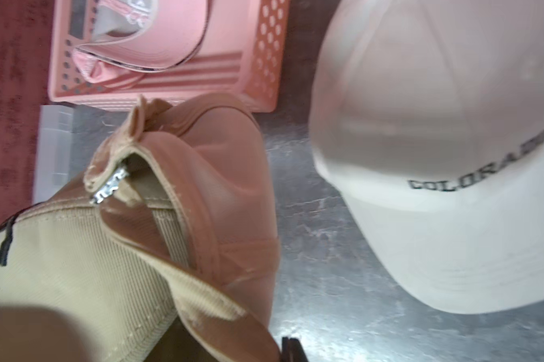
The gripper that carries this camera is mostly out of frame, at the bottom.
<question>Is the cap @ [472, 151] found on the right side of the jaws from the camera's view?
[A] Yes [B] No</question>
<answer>A</answer>
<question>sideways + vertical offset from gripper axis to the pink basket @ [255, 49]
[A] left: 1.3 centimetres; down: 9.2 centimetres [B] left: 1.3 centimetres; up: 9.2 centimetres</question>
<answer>B</answer>
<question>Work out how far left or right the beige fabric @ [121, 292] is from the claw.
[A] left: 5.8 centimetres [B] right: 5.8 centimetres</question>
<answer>A</answer>
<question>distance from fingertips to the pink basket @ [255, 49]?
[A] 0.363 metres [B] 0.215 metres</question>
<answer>B</answer>
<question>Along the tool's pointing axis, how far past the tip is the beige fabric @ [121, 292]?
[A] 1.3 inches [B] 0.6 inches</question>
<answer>B</answer>
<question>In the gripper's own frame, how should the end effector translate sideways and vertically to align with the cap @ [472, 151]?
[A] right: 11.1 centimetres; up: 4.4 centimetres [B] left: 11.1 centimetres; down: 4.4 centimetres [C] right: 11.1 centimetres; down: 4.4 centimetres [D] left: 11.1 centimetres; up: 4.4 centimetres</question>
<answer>A</answer>
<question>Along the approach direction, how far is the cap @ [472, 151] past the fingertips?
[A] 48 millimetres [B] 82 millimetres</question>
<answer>B</answer>
